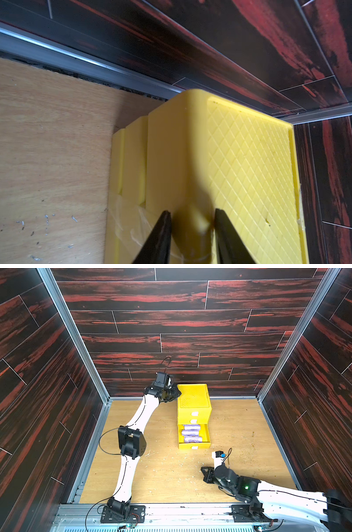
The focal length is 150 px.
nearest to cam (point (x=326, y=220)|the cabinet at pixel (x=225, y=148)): the cabinet at pixel (x=225, y=148)
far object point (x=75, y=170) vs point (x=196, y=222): point (x=75, y=170)
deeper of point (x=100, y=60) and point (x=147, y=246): point (x=100, y=60)
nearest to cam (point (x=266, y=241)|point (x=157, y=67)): point (x=266, y=241)
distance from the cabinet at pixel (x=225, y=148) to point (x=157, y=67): 24.1 cm
